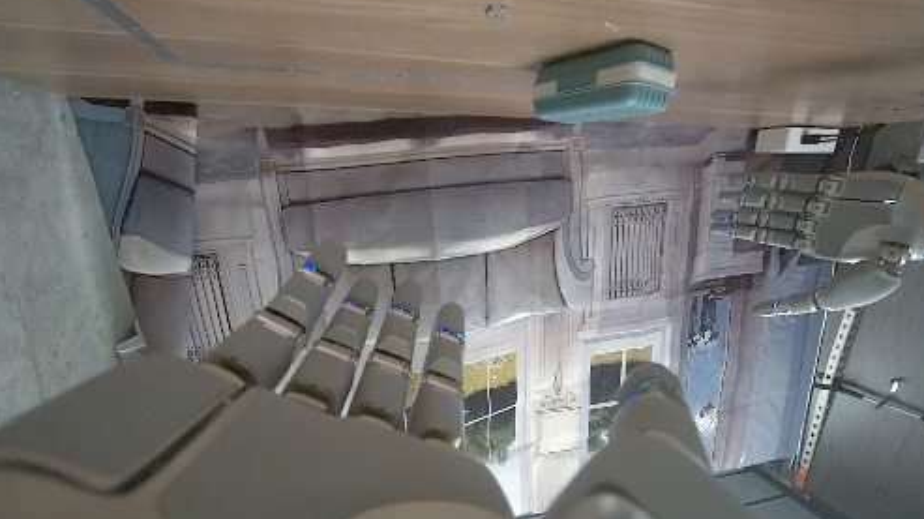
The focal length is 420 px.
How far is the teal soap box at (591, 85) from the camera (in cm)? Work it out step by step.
Physical size ≈ 13.0 cm
Opposite edges: (532, 94), (673, 73)
Apparent size = √((673 − 532)² + (94 − 73)²) = 143 px
Distance = focal length × physical size ÷ apparent size = 420 × 13.0 ÷ 143 = 38.2 cm
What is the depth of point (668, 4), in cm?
28.1
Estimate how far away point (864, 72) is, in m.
0.44
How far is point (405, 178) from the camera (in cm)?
76.6
